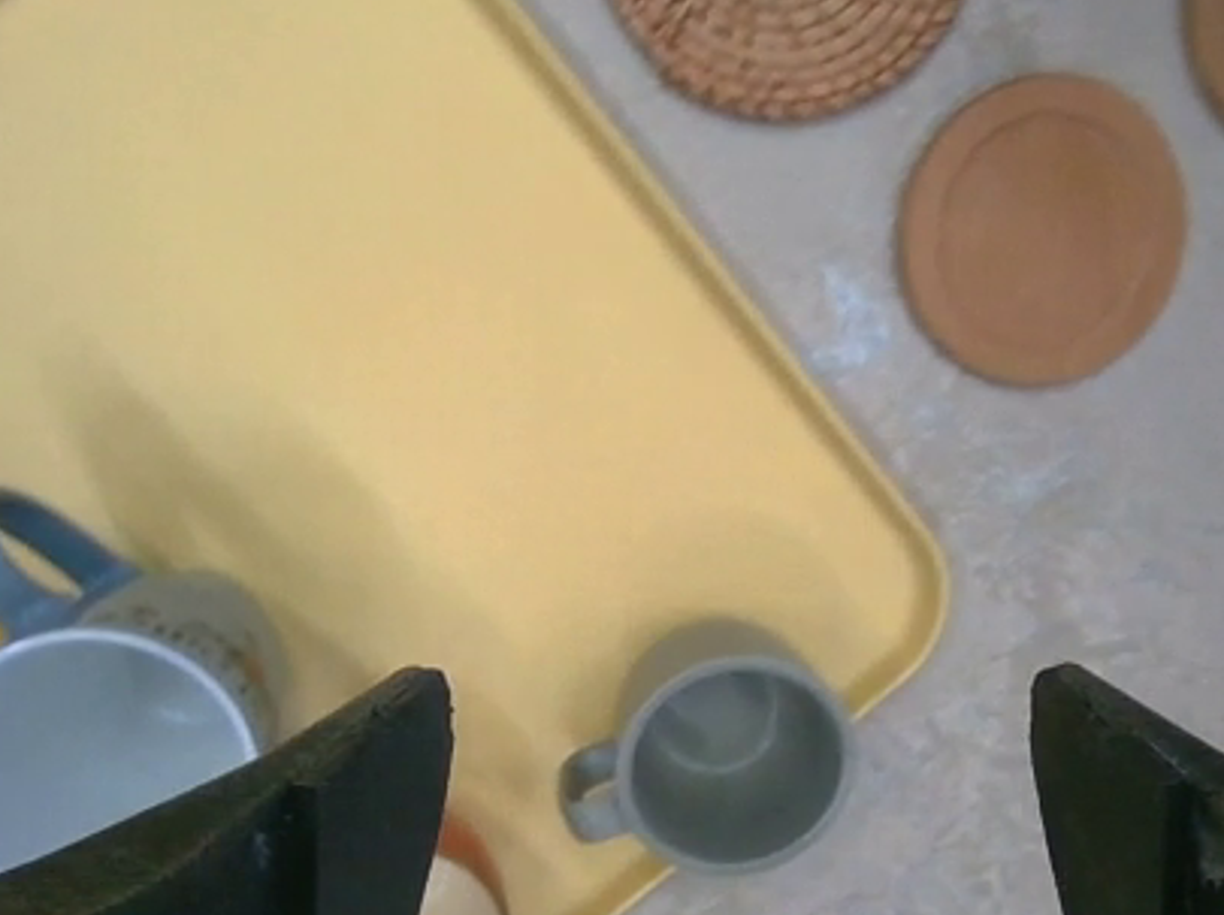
Prompt: What's the grasp width for the grey cup near (x=723, y=768)?
Response: 6.8 cm

Prompt: Need to know the nearer one: the grey cup near (x=723, y=768) or the yellow tray.
Response: the yellow tray

